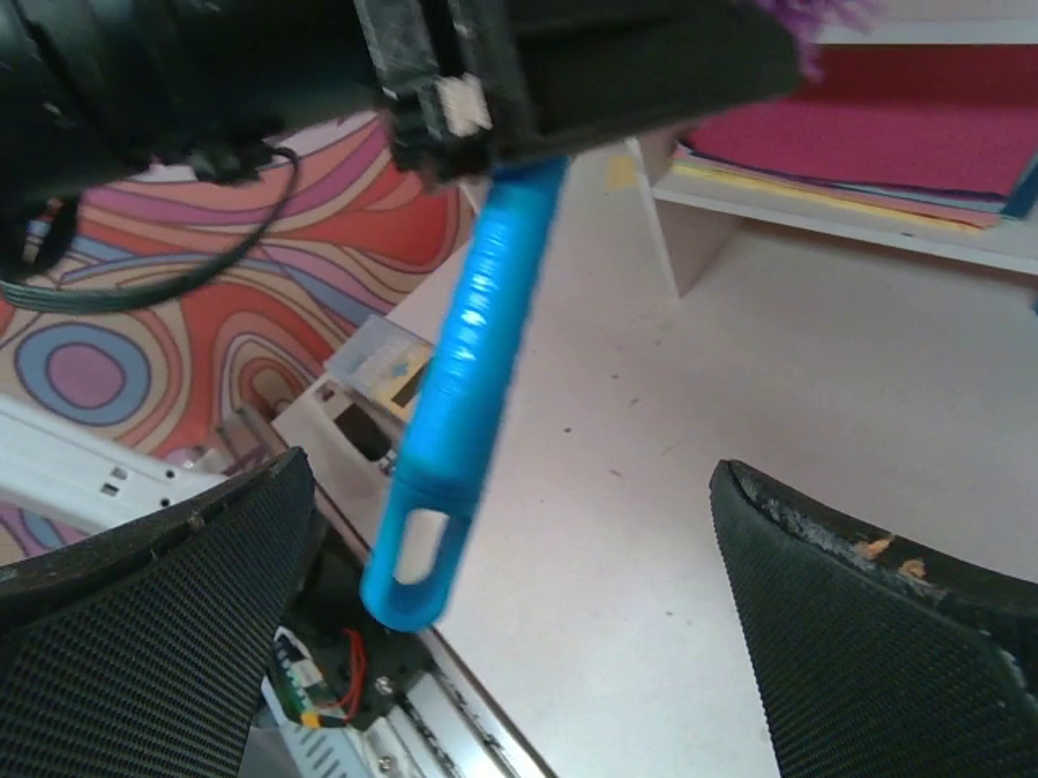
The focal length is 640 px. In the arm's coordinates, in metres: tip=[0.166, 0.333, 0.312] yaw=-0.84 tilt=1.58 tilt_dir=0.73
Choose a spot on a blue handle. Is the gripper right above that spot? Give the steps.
Blue handle: pixel (451, 433)
Where the gripper would land: (716, 746)
Offset right in the picture ≈ -0.016 m
Offset up in the picture ≈ 0.015 m
Picture right, in the arm's axes = (cos(yaw), sin(yaw)) = (cos(-0.84), sin(-0.84)) = (0.667, -0.745)
Picture up, in the arm's axes = (-sin(yaw), cos(yaw)) = (0.745, 0.667)
Move = offset right * picture right + offset up * picture up = -0.016 * (0.667, -0.745) + 0.015 * (0.745, 0.667) = (0.001, 0.022) m
Goal = tip + move = (0.166, 0.333) + (0.001, 0.022) = (0.167, 0.355) m
Length of the move = sqrt(0.001^2 + 0.022^2) = 0.022 m
Lined up (within 0.02 m)? 0.022 >= 0.02, so no
